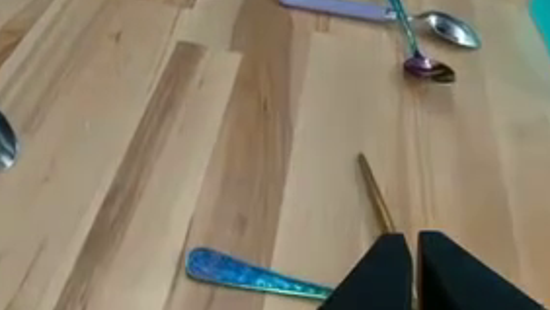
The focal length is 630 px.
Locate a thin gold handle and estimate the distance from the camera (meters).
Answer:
(375, 201), 0.354 meters

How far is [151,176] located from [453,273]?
10.91 inches

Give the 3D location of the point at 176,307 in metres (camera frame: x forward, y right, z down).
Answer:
(0.292, -0.043, 0.068)

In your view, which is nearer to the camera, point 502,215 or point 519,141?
point 502,215

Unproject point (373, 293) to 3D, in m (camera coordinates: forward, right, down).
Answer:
(0.079, 0.012, 0.017)

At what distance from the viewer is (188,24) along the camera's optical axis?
1.483 ft

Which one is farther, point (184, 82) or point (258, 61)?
point (258, 61)

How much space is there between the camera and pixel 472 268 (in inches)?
3.36

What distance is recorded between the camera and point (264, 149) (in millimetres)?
374

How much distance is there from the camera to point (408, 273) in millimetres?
85

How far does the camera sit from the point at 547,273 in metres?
0.334

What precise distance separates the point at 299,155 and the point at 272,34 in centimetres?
12.4

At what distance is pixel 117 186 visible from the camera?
337 millimetres

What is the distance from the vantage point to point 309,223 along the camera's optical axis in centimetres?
33.8

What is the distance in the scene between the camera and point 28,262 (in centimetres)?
29.8

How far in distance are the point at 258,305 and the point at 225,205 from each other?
62mm

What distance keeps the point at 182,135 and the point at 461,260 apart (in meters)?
0.295

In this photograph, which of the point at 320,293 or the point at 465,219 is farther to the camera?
the point at 465,219
